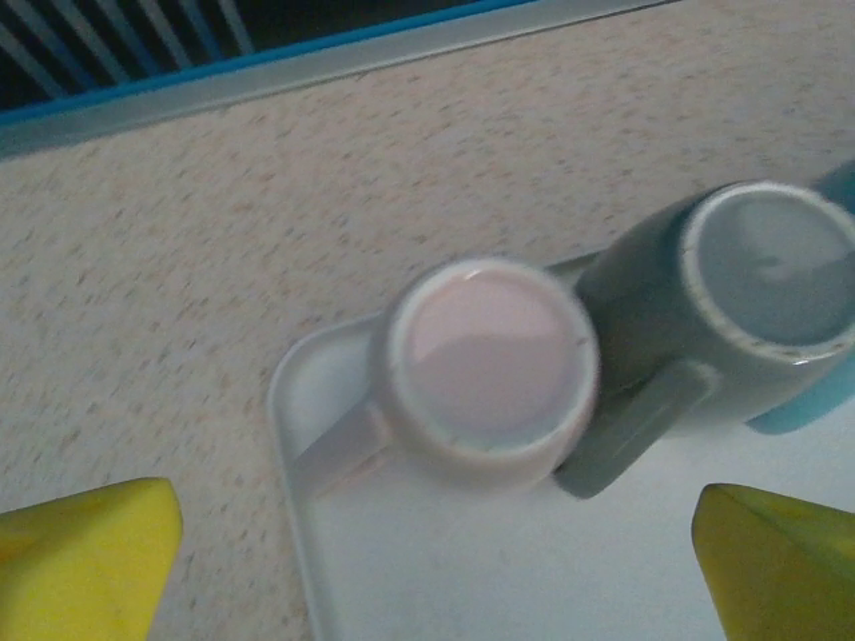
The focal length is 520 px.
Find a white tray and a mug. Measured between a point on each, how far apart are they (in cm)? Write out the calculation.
White tray: pixel (408, 560), depth ~ 21.2 cm
Mug: pixel (719, 303), depth ~ 13.5 cm
Gap in the image plane ~ 13.3 cm
Depth gap = 21.2 - 13.5 = 7.7 cm
Total distance = sqrt(gap in the image plane**2 + depth gap**2) = sqrt(13.3**2 + 7.7**2) = 15.4 cm
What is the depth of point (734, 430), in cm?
22.3
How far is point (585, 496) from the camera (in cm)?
18.2
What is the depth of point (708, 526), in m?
0.089
